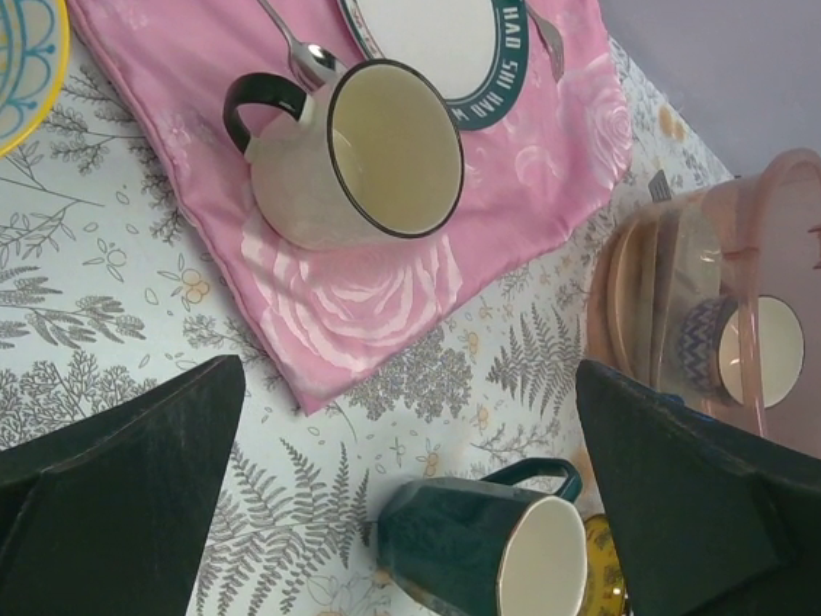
If I tell a helper to swap the cream mug at pixel (361,166) with the dark green mug at pixel (487,551), in which direction would they carry the cream mug at pixel (361,166) across the image, left or right?
Options: right | left
right

After exchanging the two side halves of this picture, would the left half contain the part of the patterned bowl at pixel (12,6)?
Options: yes | no
no

